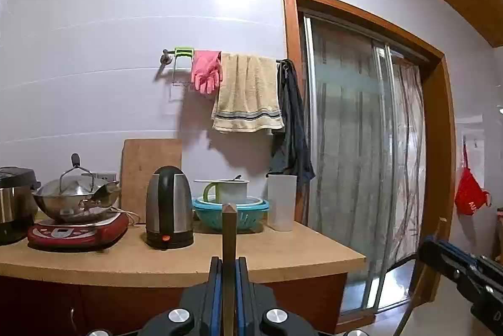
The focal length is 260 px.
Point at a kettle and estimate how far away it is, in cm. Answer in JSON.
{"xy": [169, 194], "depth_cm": 69.8}
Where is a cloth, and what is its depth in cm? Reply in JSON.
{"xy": [246, 104], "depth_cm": 103.6}
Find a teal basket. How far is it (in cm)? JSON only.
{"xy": [209, 212], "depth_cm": 88.5}
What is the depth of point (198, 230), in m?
0.94
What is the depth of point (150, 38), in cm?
100.2
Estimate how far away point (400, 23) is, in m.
1.24
